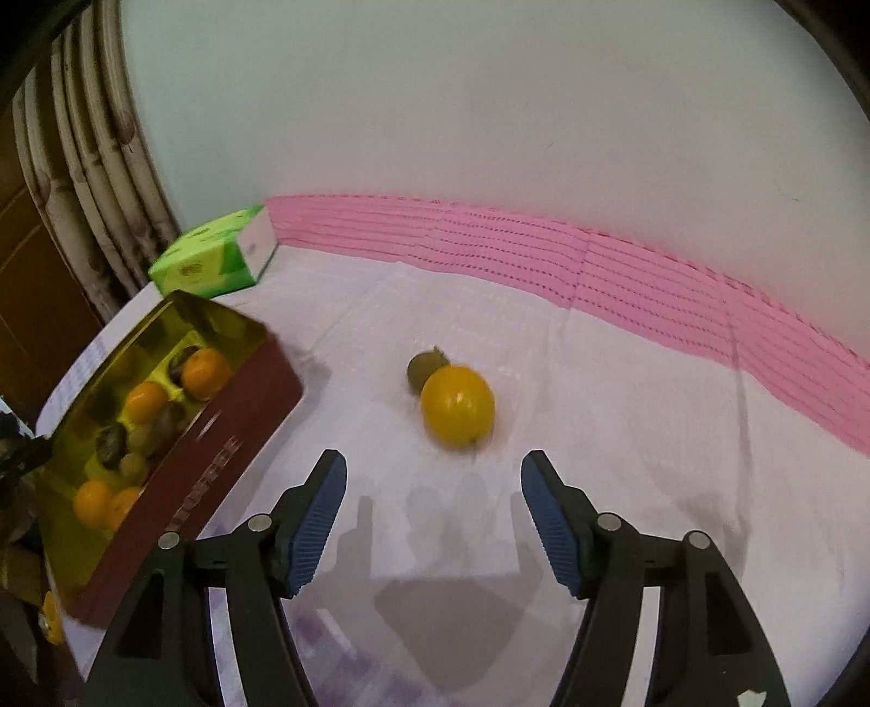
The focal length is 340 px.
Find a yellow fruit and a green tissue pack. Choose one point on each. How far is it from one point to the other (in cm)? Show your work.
Yellow fruit: at (457, 403), depth ≈ 15.0 cm
Green tissue pack: at (222, 256), depth ≈ 26.3 cm
Offset in the image plane ≈ 24.7 cm
Depth offset = 26.3 - 15.0 = 11.3 cm
Total distance = √(offset in the image plane² + depth offset²) = √(24.7² + 11.3²) = 27.2 cm
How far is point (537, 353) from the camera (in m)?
0.20
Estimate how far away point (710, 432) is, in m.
0.14
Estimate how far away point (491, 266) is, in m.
0.27
